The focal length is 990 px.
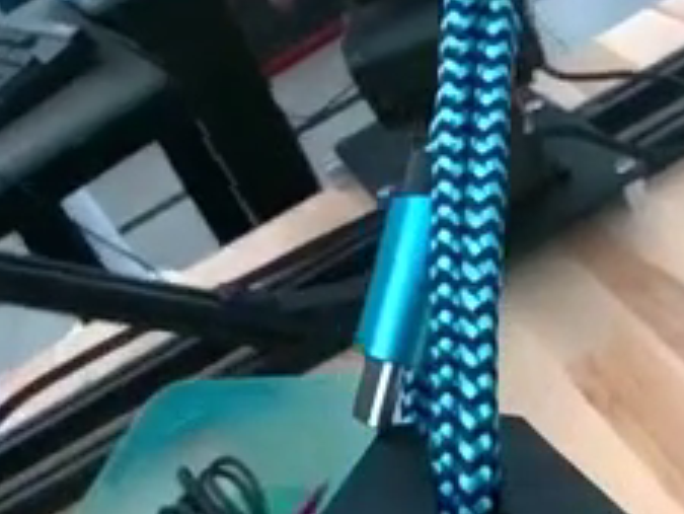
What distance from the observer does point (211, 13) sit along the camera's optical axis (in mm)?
874

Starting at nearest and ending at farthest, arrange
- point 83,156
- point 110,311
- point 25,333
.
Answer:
point 110,311, point 83,156, point 25,333

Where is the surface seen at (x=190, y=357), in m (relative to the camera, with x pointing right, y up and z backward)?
(-0.090, -0.060, -0.575)

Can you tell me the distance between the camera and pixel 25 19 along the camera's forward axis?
1083 mm

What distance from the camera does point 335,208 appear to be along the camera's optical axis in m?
0.668

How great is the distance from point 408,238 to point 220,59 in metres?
0.818

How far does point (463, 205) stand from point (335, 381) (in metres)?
0.330

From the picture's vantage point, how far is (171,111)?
2.847 feet

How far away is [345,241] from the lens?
600 mm

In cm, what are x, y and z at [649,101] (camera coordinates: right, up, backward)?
(17.9, 9.0, -57.9)

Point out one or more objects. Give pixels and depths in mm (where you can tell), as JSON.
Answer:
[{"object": "teal braided cable", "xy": [466, 111]}, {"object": "green tray", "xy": [153, 463], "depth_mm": 452}]

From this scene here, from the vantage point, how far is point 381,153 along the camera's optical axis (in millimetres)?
657

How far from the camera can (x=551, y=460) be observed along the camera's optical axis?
0.091 metres

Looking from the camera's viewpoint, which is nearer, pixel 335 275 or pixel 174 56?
pixel 335 275

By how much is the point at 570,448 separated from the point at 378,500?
354 mm

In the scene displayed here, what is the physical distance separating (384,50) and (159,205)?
1975mm

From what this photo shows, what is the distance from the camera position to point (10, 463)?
0.564 meters

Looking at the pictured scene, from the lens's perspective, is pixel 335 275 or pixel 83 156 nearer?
pixel 335 275
